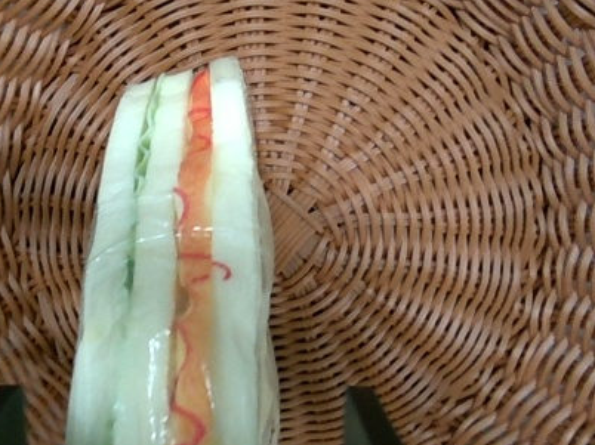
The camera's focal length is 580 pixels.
**Give the fingertip-relative position of the sandwich at (175, 309), gripper frame. [centimeters] Reply in plain English.**
Roughly 0.3 cm left, 2.8 cm up and 0.6 cm back.

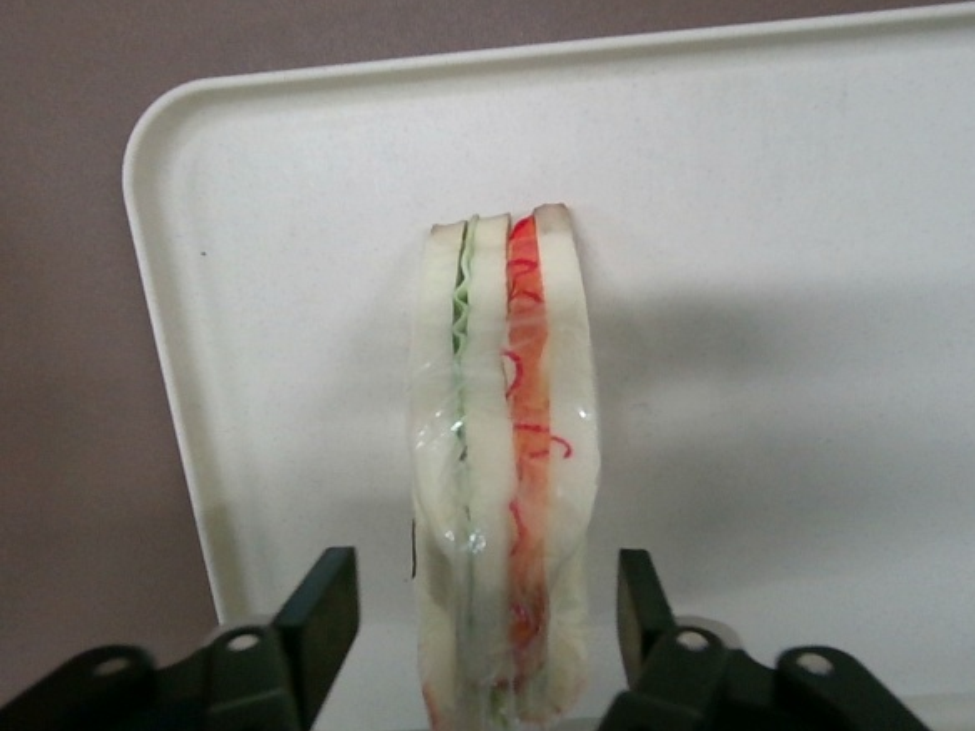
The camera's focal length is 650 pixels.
**Give the fingertip-relative position of the sandwich, gripper frame. [centimeters] Reply in plain English.**
Roughly 0.3 cm right, 3.0 cm up and 0.1 cm forward.

